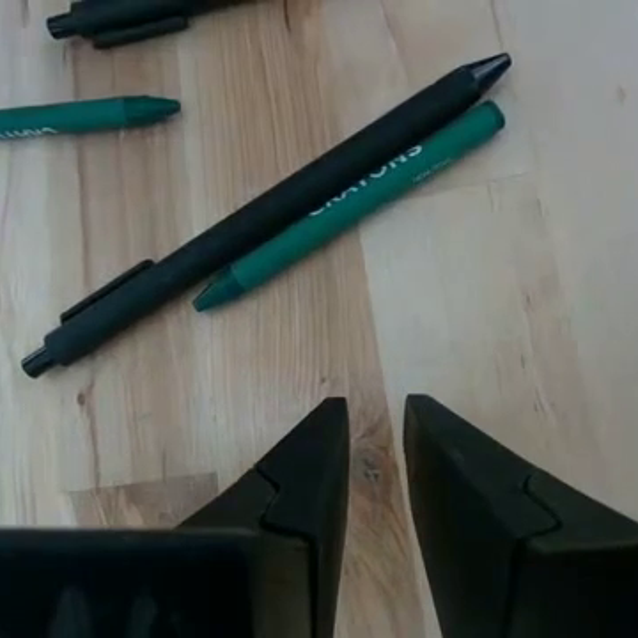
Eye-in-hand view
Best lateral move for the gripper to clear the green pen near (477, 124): left.
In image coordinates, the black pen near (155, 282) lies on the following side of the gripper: left.
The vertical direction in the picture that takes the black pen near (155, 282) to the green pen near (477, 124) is up.
